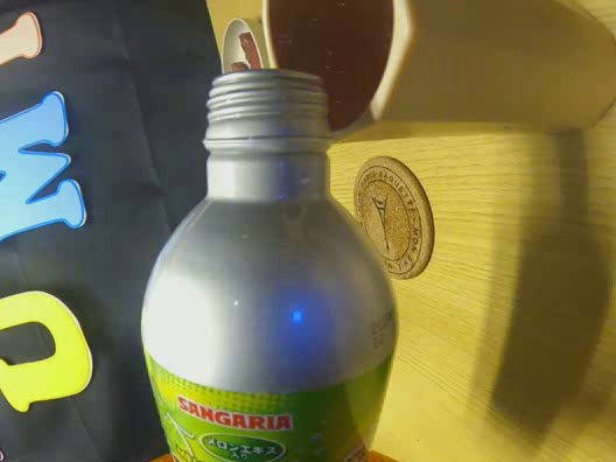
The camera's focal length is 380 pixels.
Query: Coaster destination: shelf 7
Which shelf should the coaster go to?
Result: shelf 7
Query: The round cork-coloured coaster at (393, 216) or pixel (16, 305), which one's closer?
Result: The round cork-coloured coaster at (393, 216).
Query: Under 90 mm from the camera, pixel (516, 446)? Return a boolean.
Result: False
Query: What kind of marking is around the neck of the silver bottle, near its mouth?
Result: screw-thread ridges
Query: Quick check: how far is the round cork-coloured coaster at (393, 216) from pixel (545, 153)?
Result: 149 mm.
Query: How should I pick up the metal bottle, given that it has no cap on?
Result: Grip it firmly around the body and keep it upright in case there is liquid inside.
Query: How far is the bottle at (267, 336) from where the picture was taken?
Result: 70 mm.
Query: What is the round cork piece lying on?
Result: the wooden surface
